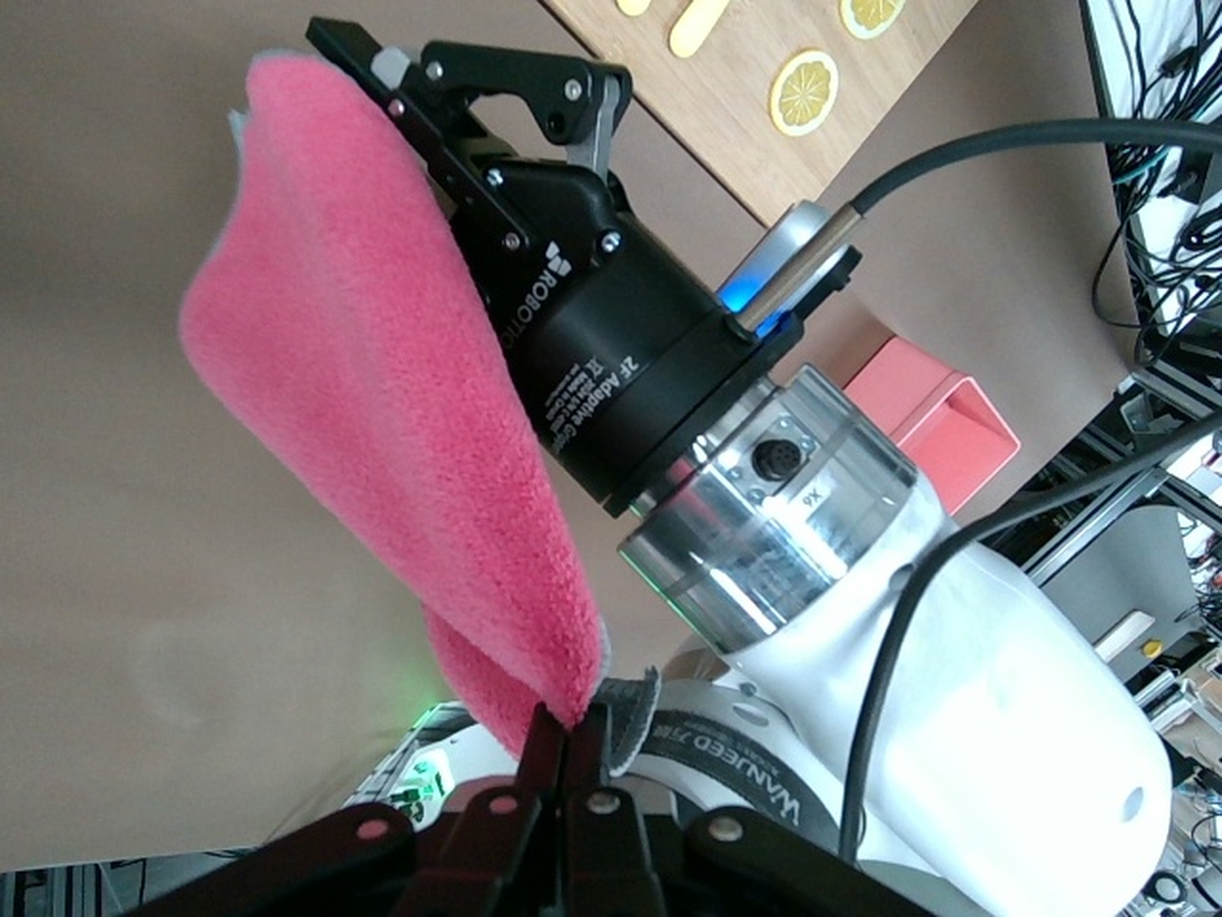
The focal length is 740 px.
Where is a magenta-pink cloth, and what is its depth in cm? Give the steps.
Pixel: (337, 329)
Opposite edges: (278, 456), (500, 353)
Size in the image = √((500 − 278)² + (456 − 353)²) = 245 px
Real size ≈ 6.2 cm
Distance from the camera = focal length × real size ÷ size in the image = 740 × 6.2 ÷ 245 = 18.7 cm
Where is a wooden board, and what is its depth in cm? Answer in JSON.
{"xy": [711, 96], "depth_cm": 50.1}
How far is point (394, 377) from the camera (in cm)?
16.3
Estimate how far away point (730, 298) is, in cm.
22.2
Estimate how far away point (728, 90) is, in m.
0.503
